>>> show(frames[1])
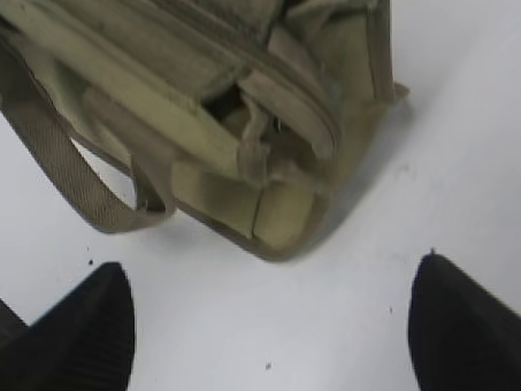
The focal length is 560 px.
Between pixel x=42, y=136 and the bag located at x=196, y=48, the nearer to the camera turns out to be the bag located at x=196, y=48.
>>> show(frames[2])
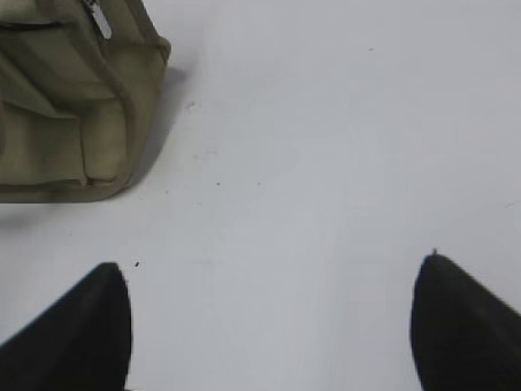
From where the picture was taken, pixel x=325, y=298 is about 369mm away.
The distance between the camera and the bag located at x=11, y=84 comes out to 374mm.
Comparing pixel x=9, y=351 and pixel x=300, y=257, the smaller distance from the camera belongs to pixel x=9, y=351.
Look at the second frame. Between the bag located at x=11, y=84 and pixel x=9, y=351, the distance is 327mm.
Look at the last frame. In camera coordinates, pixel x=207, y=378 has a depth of 351mm.
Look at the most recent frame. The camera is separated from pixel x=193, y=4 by 578mm.
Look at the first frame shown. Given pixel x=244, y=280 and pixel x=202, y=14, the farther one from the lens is pixel x=244, y=280.
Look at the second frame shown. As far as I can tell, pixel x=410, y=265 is 373mm from the camera.
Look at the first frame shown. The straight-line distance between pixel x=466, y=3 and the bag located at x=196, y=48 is 278mm.
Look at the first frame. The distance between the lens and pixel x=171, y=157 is 274mm.
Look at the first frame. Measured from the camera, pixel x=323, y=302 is 386mm away.
